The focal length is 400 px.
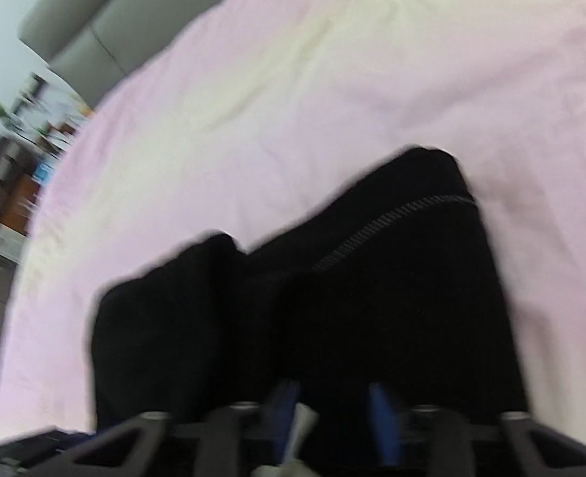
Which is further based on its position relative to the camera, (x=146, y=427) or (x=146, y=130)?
(x=146, y=130)

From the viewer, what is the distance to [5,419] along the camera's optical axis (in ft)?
1.970

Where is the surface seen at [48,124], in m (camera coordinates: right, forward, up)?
(-1.096, 1.526, 0.539)

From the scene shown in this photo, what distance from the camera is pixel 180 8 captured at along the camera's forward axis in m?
0.934

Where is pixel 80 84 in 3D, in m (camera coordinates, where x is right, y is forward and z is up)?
(-0.765, 1.233, 0.568)

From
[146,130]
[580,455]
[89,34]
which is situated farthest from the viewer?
[89,34]

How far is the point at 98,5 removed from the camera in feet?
3.243

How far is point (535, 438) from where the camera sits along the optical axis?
0.233ft

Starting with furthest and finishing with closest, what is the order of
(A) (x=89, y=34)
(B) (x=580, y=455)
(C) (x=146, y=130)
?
(A) (x=89, y=34) > (C) (x=146, y=130) > (B) (x=580, y=455)

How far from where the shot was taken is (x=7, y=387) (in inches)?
25.68

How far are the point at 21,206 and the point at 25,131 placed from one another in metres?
0.370

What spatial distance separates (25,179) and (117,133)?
143.5cm

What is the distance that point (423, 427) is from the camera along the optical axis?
8.3 cm

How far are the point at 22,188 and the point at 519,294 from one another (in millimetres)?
2151

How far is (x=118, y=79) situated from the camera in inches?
46.21

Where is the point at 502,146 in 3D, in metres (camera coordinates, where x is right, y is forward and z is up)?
(0.130, 0.228, 0.062)

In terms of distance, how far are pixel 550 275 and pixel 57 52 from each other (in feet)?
5.018

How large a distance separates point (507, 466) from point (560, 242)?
156 millimetres

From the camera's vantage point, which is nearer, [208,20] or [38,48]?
[208,20]

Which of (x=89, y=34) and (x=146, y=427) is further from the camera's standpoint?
(x=89, y=34)

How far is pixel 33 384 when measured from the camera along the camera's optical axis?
1.778 ft

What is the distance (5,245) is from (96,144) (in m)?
1.530

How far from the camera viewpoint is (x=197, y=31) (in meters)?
0.687
